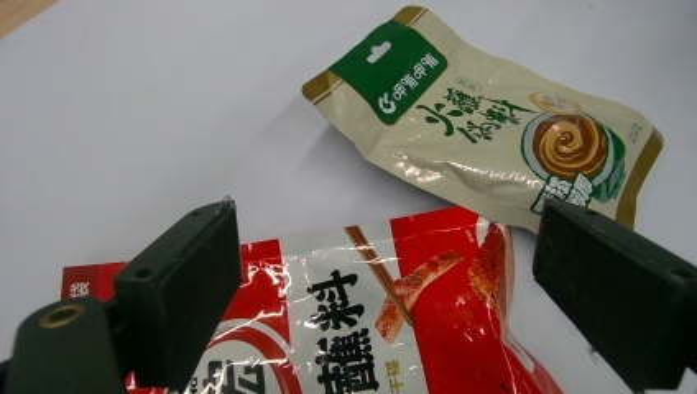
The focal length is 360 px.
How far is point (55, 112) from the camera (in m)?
0.243
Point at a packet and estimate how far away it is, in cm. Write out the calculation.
Location: (503, 142)
Endpoints: (342, 59), (635, 202)
Apparent span = sqrt((635 - 342)^2 + (202 - 59)^2) = 326 px
Actual span: about 17.0 cm
Distance from the camera = focal length * actual span / apparent span = 360 * 17.0 / 326 = 18.8 cm
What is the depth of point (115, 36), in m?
0.271
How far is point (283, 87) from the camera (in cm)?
24.0
